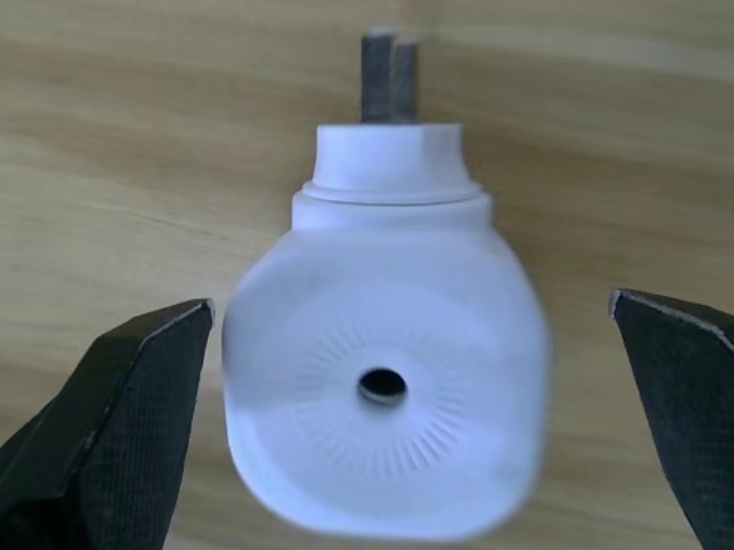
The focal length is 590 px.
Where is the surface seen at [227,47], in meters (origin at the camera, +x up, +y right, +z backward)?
(0.046, -0.028, -0.116)

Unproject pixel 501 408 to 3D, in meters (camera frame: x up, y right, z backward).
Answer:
(-0.020, 0.021, -0.090)

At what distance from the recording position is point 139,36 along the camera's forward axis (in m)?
0.117

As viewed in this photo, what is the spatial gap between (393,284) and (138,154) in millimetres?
71

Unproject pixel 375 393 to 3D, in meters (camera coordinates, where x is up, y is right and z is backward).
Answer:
(-0.019, 0.001, -0.093)

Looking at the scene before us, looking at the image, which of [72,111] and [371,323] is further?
[72,111]

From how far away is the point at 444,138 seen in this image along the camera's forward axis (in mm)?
92

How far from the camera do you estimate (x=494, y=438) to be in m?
0.092

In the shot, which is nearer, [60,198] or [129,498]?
[129,498]

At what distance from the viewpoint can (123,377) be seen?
0.230ft

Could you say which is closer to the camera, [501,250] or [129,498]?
[129,498]

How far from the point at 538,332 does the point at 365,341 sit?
2.7 cm

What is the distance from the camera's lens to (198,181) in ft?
0.413

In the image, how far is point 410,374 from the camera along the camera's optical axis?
89 mm

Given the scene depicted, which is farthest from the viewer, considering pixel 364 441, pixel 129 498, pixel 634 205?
pixel 634 205

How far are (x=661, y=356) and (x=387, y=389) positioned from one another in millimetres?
42

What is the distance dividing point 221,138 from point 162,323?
0.050 metres

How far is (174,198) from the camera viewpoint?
12.7cm

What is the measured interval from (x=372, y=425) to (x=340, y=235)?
30 millimetres

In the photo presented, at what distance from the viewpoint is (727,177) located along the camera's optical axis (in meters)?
0.115

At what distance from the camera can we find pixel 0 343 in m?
0.144

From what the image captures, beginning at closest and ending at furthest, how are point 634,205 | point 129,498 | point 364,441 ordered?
point 129,498 < point 364,441 < point 634,205
